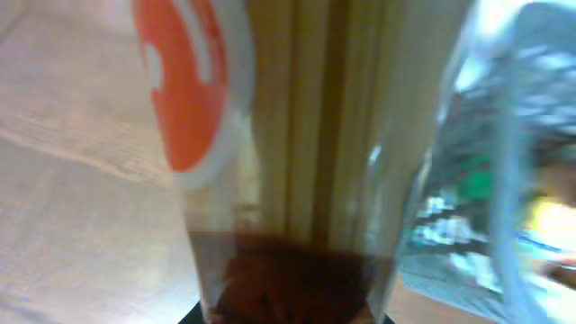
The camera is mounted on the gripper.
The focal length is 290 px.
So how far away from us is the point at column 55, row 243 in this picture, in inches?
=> roughly 15.1 inches
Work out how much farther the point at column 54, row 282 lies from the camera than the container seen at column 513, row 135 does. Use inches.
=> roughly 6.3 inches
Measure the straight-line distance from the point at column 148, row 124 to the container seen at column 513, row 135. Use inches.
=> roughly 18.1 inches
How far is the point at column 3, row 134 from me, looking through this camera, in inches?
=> roughly 16.4 inches
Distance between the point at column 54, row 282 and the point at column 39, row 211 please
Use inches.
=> roughly 3.9 inches
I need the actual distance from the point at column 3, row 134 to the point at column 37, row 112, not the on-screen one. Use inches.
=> roughly 2.0 inches
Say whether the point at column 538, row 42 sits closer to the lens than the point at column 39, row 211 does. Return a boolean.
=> true
